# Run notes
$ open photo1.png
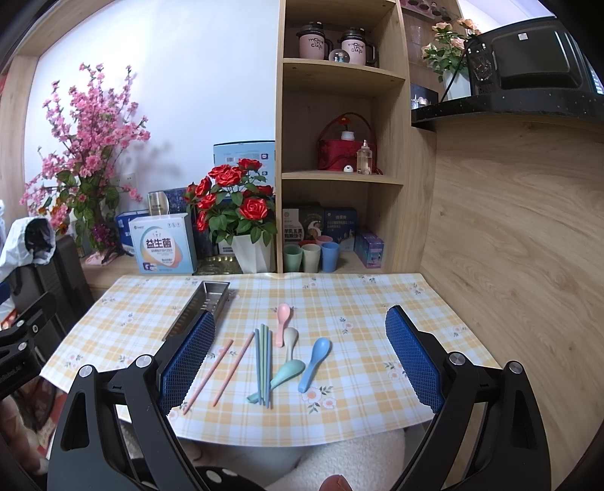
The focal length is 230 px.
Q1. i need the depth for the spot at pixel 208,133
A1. about 92.9 centimetres

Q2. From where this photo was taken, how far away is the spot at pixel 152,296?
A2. about 66.4 centimetres

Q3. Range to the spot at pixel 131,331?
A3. about 50.1 centimetres

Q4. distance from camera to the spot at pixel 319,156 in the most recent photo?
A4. about 91.0 centimetres

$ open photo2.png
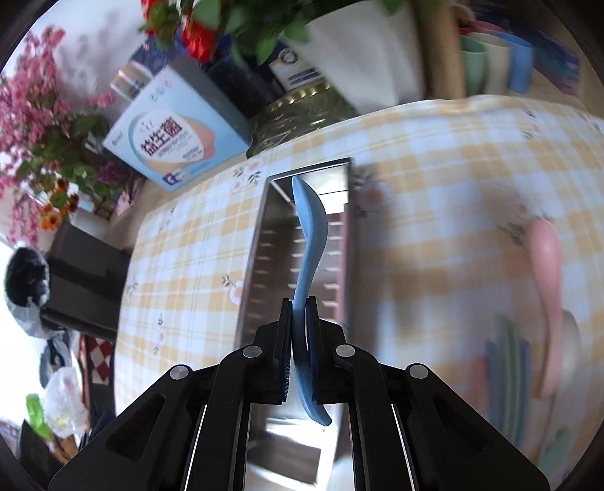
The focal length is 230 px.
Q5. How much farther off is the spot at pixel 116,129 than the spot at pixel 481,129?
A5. about 14.2 centimetres

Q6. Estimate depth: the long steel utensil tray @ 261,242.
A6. about 21.9 centimetres

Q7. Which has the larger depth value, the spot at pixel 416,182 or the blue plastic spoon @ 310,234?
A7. the spot at pixel 416,182

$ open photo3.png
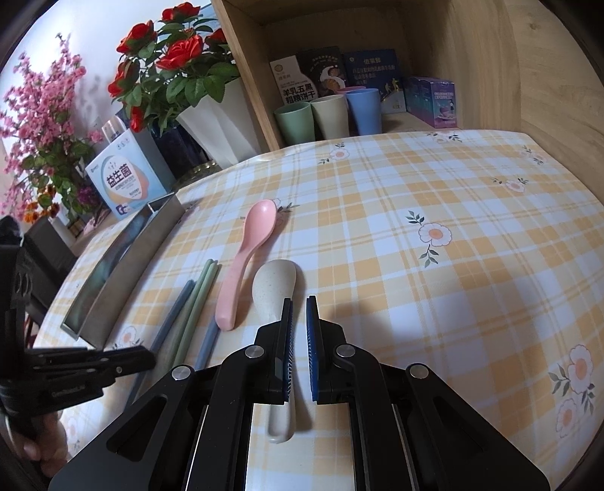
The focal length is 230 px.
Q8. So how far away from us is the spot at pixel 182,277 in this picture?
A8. about 23.6 centimetres

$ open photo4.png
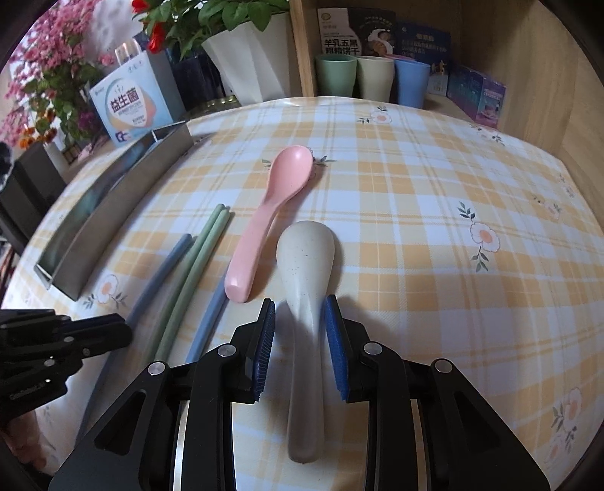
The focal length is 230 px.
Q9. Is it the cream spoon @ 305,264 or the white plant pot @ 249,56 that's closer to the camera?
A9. the cream spoon

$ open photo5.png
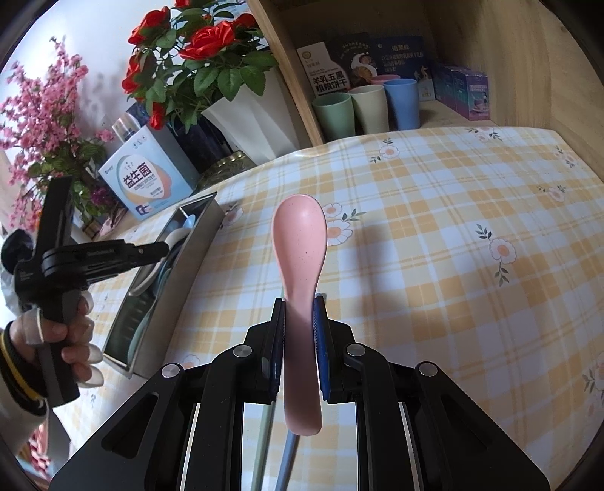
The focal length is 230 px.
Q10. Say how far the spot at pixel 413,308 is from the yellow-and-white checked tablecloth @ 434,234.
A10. about 8.1 centimetres

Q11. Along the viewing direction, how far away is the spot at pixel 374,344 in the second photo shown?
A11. about 16.9 centimetres

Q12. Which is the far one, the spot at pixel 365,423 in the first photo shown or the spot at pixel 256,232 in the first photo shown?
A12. the spot at pixel 256,232 in the first photo shown

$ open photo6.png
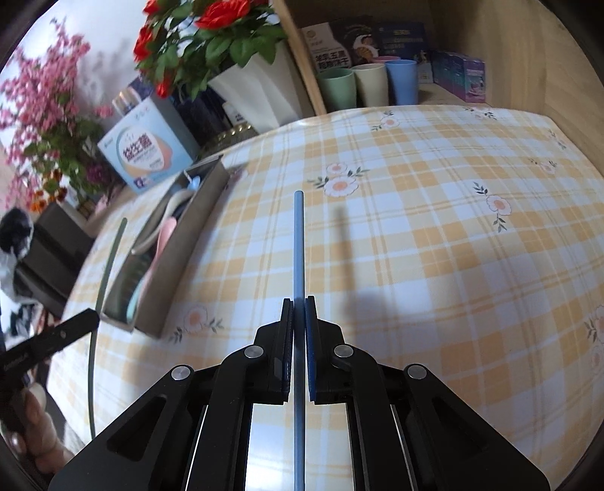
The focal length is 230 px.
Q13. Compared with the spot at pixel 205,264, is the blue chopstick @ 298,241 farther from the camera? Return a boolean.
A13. false

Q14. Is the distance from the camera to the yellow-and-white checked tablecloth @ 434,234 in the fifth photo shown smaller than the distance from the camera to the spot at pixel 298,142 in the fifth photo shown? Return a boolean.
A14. true

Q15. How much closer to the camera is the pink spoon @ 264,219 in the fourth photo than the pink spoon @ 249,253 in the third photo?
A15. 5.7 centimetres

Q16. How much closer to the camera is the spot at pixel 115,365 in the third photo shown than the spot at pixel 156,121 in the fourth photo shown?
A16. 33.4 centimetres

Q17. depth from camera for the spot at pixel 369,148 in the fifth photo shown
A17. about 32.6 centimetres

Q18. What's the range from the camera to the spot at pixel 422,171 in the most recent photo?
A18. about 22.7 centimetres

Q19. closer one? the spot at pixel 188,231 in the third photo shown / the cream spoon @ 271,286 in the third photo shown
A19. the cream spoon @ 271,286 in the third photo shown

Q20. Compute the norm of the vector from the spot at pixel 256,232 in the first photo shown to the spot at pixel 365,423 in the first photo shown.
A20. about 56.9 centimetres

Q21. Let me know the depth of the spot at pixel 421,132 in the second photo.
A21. about 21.7 centimetres

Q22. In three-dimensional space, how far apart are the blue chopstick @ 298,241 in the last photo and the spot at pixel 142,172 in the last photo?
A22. about 65.6 centimetres

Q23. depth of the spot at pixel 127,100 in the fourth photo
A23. about 39.1 centimetres

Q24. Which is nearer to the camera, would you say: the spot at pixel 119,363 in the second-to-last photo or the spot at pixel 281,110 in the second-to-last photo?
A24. the spot at pixel 119,363 in the second-to-last photo

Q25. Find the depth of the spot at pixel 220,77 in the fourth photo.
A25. about 51.2 centimetres

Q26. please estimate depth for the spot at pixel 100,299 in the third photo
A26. about 19.8 centimetres

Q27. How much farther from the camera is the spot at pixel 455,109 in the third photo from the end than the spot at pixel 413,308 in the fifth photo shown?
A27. 21.5 centimetres

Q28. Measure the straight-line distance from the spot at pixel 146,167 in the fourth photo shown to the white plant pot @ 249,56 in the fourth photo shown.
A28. about 23.5 centimetres

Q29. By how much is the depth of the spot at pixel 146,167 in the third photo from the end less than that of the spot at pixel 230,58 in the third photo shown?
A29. 8.0 centimetres

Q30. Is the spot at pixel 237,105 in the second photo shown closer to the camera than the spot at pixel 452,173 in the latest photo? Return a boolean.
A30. false

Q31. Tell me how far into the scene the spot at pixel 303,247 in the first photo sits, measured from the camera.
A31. about 87.8 centimetres

